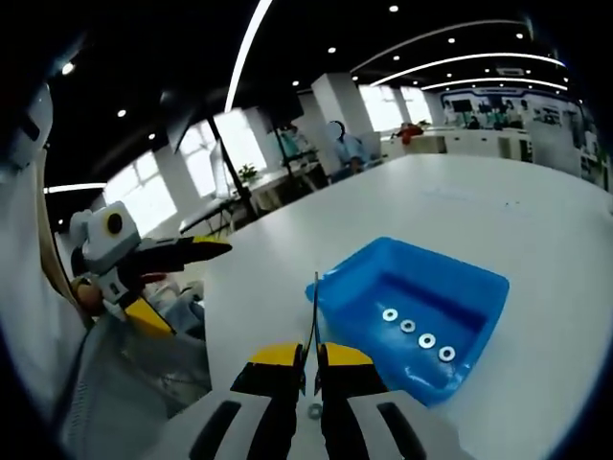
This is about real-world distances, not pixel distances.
Distance from the spot at pixel <479, 282> to the spot at pixel <290, 121>?
Answer:
1.82 meters
Does the camera see the spot at pixel <408, 316> from a shorter distance than the spot at pixel <196, 96>? Write 1 for yes and 0 for no.
Answer:
1
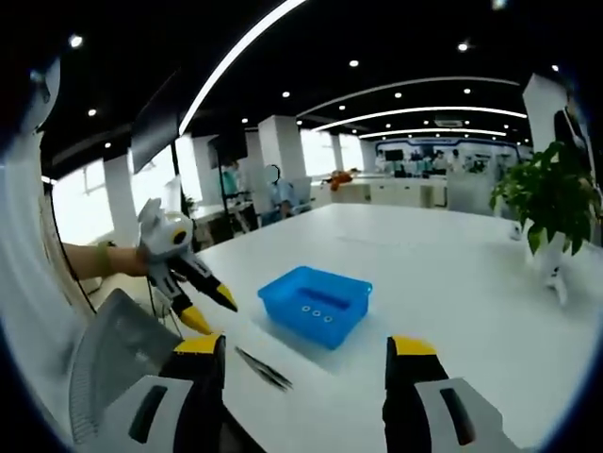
Distance from the spot at pixel <337, 192> to the spot at pixel <285, 124>?
Answer:
1.97 meters
Does the camera see the spot at pixel <388, 122> from a shorter distance than the spot at pixel <269, 370>? Write 1 for yes and 0 for no.
Answer:
0
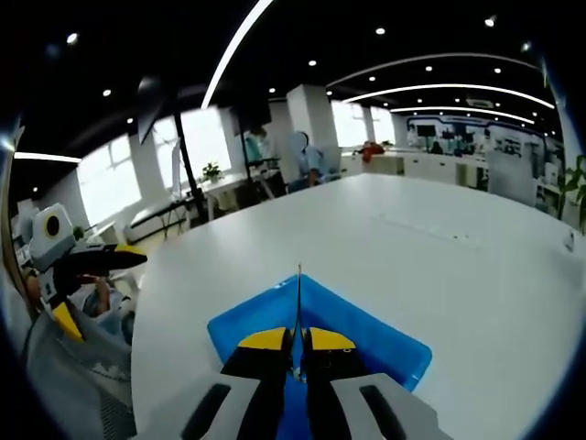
Distance from the spot at pixel <319, 109> to the spot at pixel <190, 239>?
Answer:
3.81 meters
Does the camera see the spot at pixel <190, 239> from a shorter distance than the spot at pixel <319, 109>? Write 1 for yes and 0 for no.
Answer:
1
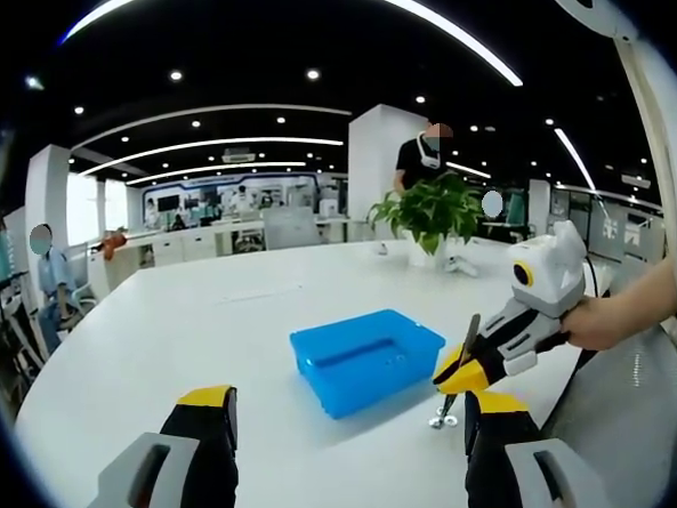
Distance from the spot at pixel <226, 419> to the spot at pixel <517, 367>?
Answer:
0.22 meters
Does the camera see the spot at pixel <517, 367> from a shorter distance than the spot at pixel <362, 188>? Write 1 for yes and 0 for no.
Answer:
1
